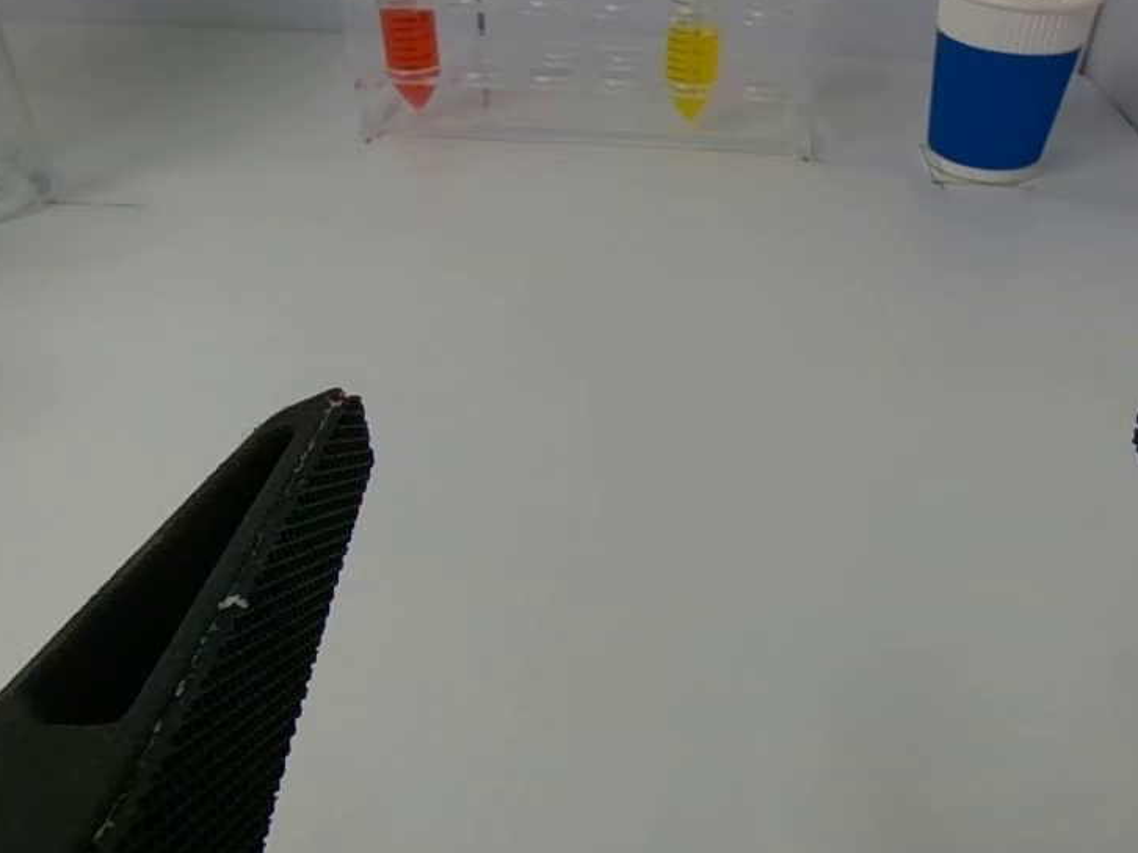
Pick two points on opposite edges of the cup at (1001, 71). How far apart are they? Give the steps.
Actual size ~ 6.2 cm
Opposite edges: (935, 67), (1070, 77)
Apparent size = sqrt((1070 - 935)**2 + (77 - 67)**2) = 135 px
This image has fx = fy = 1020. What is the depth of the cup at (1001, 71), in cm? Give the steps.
Depth = focal length * actual size / apparent size = 1020 * 6.2 / 135 = 46.8 cm
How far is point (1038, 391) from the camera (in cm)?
37.5
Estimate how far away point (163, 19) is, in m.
0.672
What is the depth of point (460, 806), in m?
0.234
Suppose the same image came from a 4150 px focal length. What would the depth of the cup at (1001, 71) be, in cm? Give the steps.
Depth = focal length * actual size / apparent size = 4150 * 6.2 / 135 = 190.6 cm
